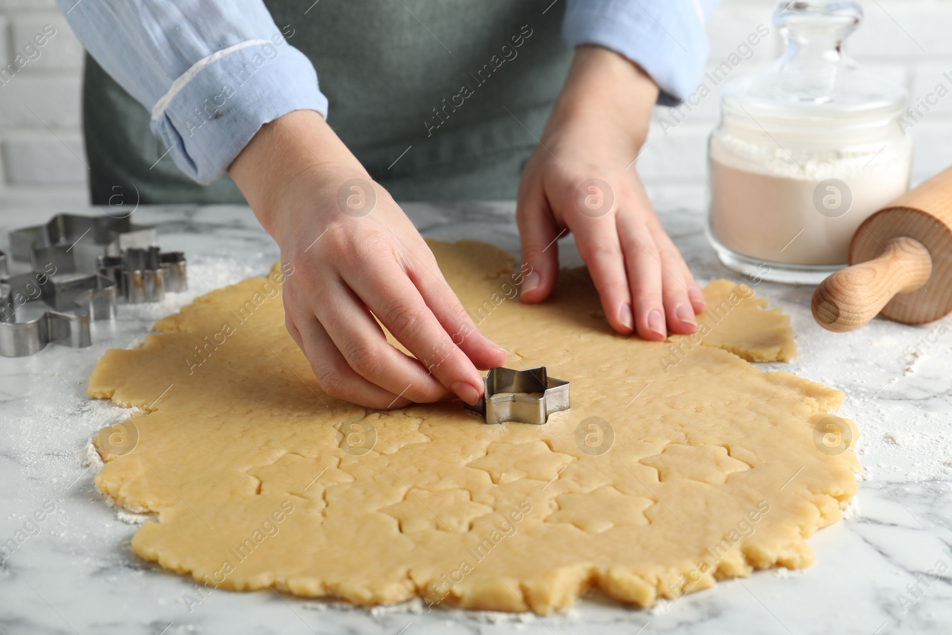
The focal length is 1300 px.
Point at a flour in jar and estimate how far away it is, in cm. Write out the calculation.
Location: (798, 202)
Edge pixels: (710, 211), (907, 187)
Size in the image = √((907 − 710)² + (211 − 187)²) = 198 px
Real size ≈ 11.2 cm
Distance = focal length × real size / size in the image = 1300 × 11.2 / 198 = 73.5 cm
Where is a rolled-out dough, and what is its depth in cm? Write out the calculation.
Location: (471, 482)
Edge pixels: (100, 447), (854, 459)
Size in the image = √((854 − 100)² + (459 − 447)²) = 754 px
Real size ≈ 33.4 cm
Distance = focal length × real size / size in the image = 1300 × 33.4 / 754 = 57.6 cm
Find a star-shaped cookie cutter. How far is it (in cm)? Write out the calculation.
Location: (519, 396)
Edge pixels: (466, 404), (567, 392)
Size in the image = √((567 − 466)² + (404 − 392)²) = 102 px
Real size ≈ 4.8 cm
Distance = focal length × real size / size in the image = 1300 × 4.8 / 102 = 61.2 cm
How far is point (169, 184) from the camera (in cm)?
90.7
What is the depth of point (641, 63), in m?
0.793
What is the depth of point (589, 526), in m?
0.539
